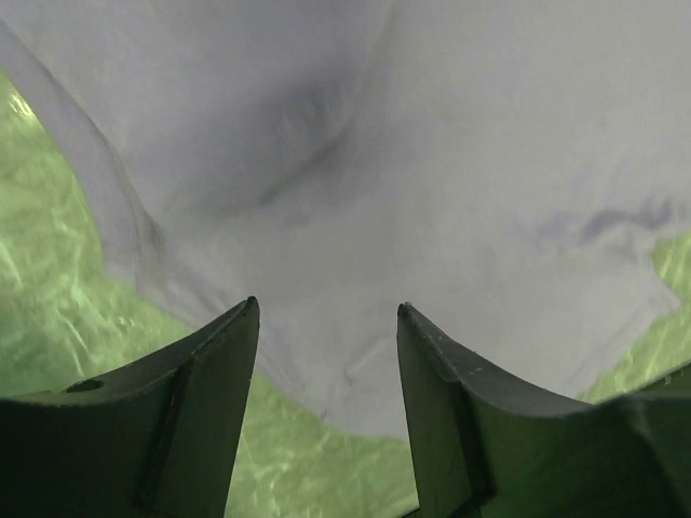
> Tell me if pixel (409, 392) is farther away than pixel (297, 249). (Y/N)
N
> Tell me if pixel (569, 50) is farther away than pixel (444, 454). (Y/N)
Y
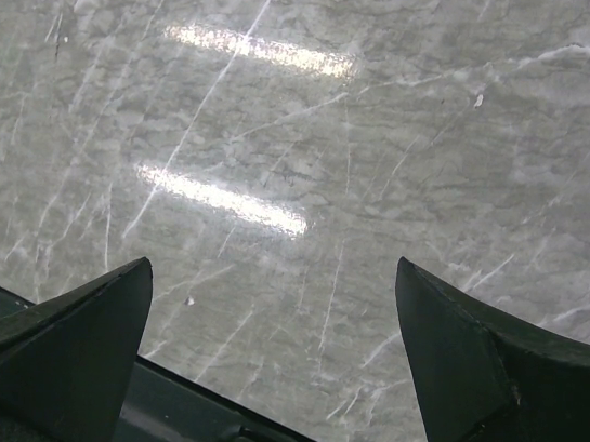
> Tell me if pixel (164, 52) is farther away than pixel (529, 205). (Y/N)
Y
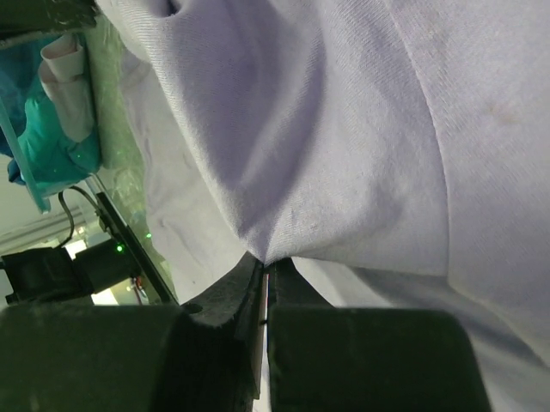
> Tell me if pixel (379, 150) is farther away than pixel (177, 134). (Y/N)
N
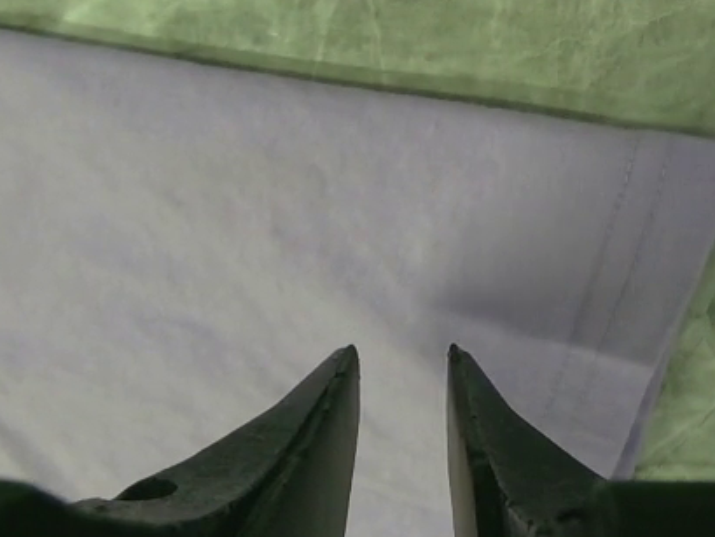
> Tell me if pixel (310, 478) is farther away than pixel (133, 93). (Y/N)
N
